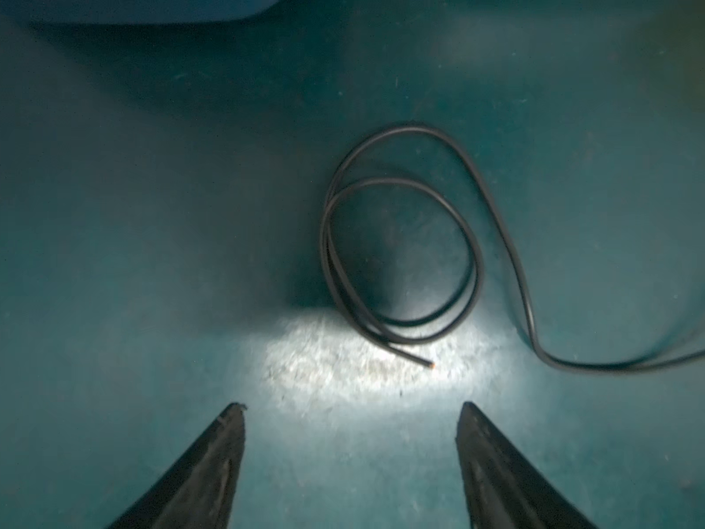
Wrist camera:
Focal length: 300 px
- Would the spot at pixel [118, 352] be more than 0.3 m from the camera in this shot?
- nope
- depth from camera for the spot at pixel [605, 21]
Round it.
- about 0.12 m
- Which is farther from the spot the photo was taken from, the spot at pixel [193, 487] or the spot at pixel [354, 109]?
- the spot at pixel [354, 109]
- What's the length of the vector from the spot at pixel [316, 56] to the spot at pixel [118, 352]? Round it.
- about 0.15 m
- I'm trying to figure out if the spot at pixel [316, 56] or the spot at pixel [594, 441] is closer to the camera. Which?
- the spot at pixel [316, 56]
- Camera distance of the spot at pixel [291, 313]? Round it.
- about 0.13 m
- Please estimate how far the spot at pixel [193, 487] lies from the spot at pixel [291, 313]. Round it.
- about 0.07 m
